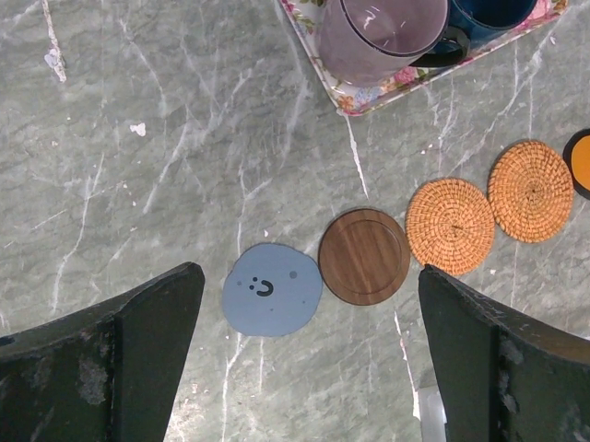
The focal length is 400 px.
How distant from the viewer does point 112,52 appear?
335 millimetres

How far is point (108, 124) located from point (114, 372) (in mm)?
289

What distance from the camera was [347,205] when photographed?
37.1cm

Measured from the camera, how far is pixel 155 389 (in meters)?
0.11

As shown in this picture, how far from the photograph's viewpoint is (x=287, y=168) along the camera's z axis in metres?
0.36

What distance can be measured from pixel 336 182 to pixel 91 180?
205 millimetres

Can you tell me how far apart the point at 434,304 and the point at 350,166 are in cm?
26.0

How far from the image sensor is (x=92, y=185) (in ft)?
1.08

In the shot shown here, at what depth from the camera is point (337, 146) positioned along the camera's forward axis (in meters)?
0.37

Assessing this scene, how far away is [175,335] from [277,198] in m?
0.24

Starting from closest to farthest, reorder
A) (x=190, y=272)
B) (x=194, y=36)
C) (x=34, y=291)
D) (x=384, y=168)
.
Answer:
(x=190, y=272) → (x=34, y=291) → (x=194, y=36) → (x=384, y=168)

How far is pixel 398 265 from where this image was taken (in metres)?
0.37

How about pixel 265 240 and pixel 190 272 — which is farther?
pixel 265 240

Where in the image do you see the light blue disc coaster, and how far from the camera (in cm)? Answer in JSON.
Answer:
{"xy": [271, 288], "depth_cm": 35.5}

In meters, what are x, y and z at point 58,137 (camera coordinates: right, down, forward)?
(-0.186, -0.066, 0.327)

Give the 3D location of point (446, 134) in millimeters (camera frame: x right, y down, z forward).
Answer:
(153, -87, 391)

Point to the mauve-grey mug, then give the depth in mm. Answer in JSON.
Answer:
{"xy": [382, 32], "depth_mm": 349}

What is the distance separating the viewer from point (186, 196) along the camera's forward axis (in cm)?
34.4

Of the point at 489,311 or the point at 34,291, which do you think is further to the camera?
the point at 34,291
